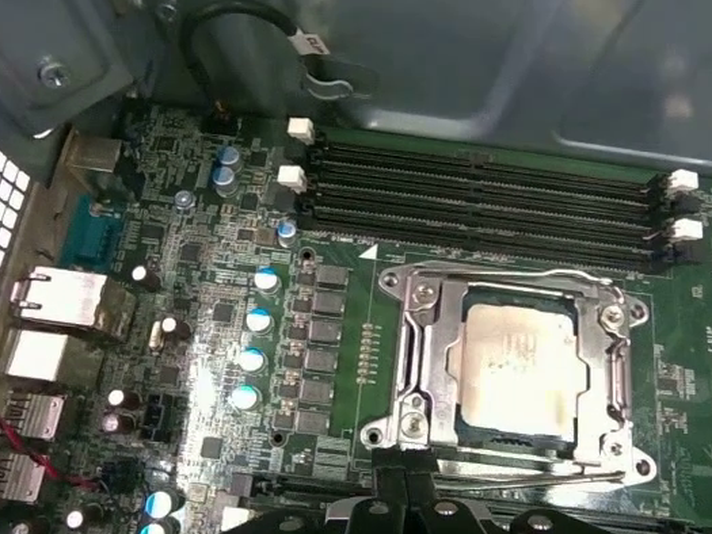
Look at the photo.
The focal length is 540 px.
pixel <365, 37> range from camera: 17.9 cm
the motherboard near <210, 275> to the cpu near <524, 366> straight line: 11.8 cm
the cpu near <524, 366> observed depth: 18.7 cm
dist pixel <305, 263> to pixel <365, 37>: 8.3 cm
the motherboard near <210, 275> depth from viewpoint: 20.2 cm
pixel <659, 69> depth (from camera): 17.0 cm
